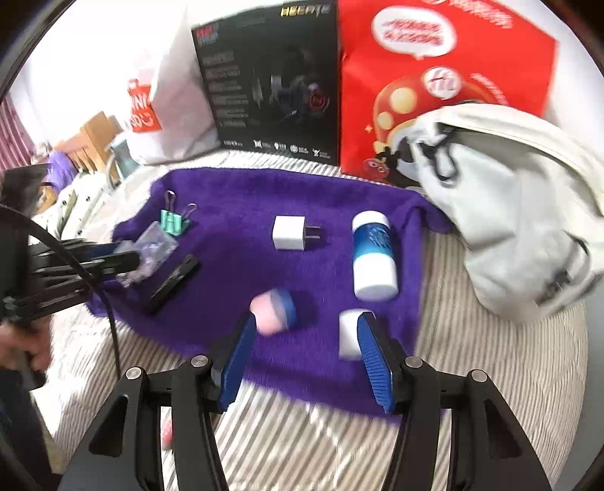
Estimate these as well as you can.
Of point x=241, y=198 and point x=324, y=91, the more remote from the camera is point x=241, y=198.
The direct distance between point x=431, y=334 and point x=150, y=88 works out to 0.47 metres.
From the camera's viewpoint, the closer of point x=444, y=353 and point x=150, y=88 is point x=444, y=353.
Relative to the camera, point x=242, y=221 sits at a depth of 0.26 metres.
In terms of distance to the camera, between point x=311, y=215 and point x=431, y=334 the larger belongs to point x=311, y=215.
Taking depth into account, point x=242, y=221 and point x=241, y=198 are 0.04 metres apart.
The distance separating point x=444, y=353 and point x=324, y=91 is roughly 0.30 metres.
